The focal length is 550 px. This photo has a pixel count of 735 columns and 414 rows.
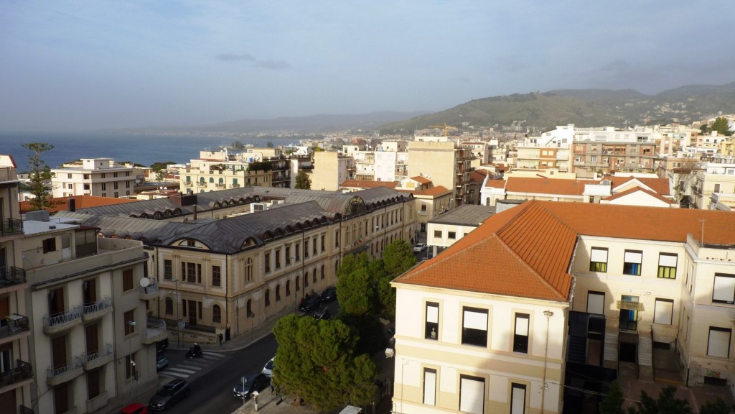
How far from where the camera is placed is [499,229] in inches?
1013

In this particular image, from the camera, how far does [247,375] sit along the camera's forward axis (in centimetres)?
3350

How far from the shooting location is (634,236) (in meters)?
33.4

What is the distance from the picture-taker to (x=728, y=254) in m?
28.1

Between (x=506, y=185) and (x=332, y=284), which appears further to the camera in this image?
(x=506, y=185)

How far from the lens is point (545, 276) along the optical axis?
72.2ft

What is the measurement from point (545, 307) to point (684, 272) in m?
16.3

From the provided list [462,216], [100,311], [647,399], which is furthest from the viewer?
[462,216]

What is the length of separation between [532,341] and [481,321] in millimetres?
2027

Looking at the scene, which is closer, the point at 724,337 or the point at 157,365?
the point at 724,337

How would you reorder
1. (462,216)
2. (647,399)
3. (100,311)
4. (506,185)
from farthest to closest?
(506,185)
(462,216)
(100,311)
(647,399)

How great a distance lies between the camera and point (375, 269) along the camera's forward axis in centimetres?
3956

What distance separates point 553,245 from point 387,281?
11.7 meters

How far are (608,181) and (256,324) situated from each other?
43769 millimetres

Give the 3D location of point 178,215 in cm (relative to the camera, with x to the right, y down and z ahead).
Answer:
(-1933, 84, 5644)

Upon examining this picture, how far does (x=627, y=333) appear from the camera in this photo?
33.4 m

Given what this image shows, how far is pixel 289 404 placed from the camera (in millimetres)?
29391

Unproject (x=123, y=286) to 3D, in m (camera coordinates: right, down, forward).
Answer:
(-13.36, 4.33, 30.17)

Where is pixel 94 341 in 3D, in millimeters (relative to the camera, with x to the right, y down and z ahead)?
(-14107, 6914, 28516)

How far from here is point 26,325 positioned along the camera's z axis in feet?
78.9

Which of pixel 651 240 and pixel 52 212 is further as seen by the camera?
pixel 52 212

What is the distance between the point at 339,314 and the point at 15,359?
56.4 ft

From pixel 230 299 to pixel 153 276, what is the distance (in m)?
6.88
